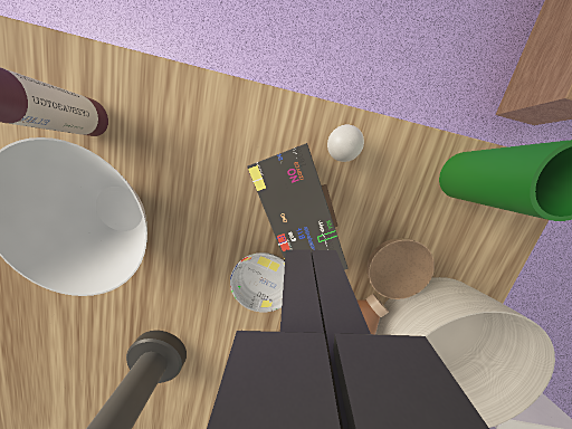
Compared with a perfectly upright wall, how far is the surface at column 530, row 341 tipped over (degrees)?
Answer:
3
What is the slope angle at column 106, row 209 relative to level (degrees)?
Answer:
0
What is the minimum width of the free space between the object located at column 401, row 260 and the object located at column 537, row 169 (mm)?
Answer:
75
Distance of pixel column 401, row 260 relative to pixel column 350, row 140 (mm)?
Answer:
198
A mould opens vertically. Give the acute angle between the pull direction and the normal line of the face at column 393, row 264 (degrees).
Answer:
0
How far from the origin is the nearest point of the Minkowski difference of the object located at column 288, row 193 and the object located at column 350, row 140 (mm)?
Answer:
32
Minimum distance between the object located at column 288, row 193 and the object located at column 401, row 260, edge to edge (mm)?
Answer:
54
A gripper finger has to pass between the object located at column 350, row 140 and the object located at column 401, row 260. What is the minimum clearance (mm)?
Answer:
119
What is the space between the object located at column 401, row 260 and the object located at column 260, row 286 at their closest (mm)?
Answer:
100
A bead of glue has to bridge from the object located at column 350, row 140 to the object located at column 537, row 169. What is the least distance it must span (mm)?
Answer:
121
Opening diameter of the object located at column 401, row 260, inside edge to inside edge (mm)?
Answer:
86
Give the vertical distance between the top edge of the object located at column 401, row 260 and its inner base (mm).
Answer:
30
